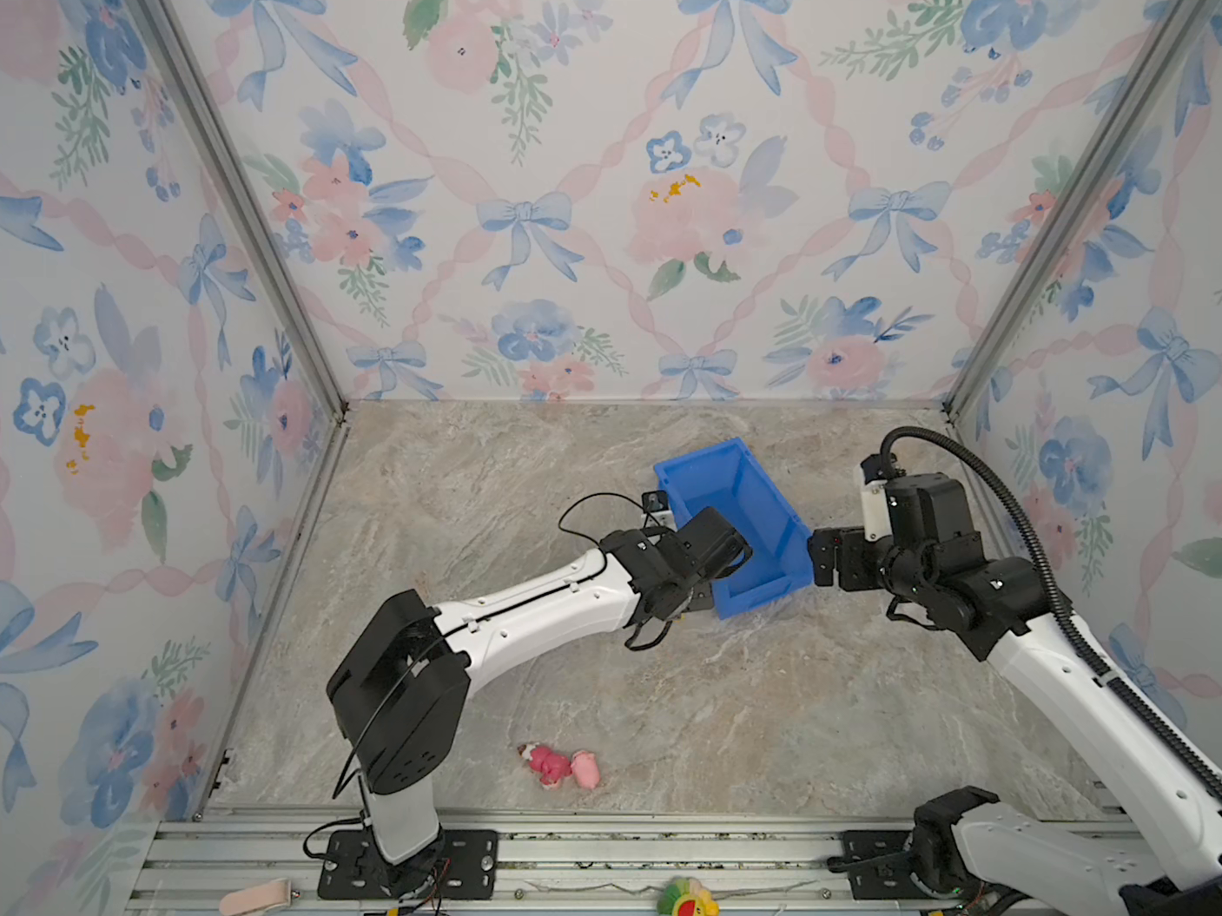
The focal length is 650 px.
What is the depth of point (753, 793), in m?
0.808
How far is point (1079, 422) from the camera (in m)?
0.952
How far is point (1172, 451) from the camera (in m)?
0.786
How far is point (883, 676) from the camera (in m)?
0.900
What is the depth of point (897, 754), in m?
0.837
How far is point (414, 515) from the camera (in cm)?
107.3
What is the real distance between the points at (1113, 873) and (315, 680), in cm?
88.5
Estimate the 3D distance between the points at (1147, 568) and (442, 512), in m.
0.997
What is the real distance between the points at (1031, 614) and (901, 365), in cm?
77.8
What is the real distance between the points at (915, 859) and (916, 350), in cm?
81.3
